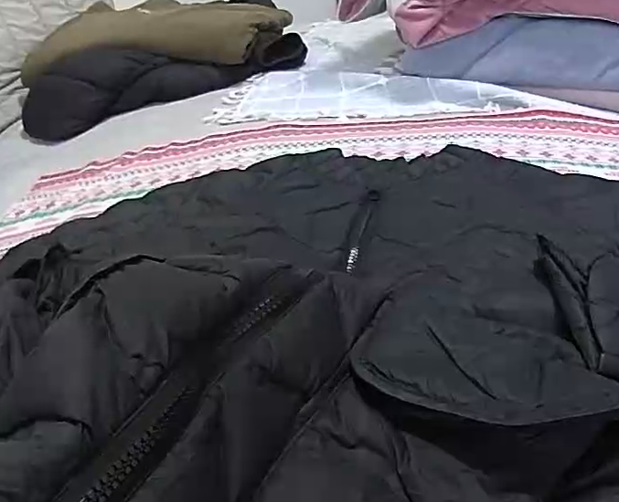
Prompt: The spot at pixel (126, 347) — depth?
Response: The spot at pixel (126, 347) sits 19.1 cm from the camera.

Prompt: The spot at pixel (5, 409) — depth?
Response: The spot at pixel (5, 409) sits 16.4 cm from the camera.

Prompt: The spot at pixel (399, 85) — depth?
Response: The spot at pixel (399, 85) sits 91.5 cm from the camera.

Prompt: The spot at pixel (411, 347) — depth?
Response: The spot at pixel (411, 347) sits 28.5 cm from the camera.

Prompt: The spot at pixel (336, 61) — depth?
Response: The spot at pixel (336, 61) sits 115.4 cm from the camera.

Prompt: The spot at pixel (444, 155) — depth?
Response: The spot at pixel (444, 155) sits 62.8 cm from the camera.

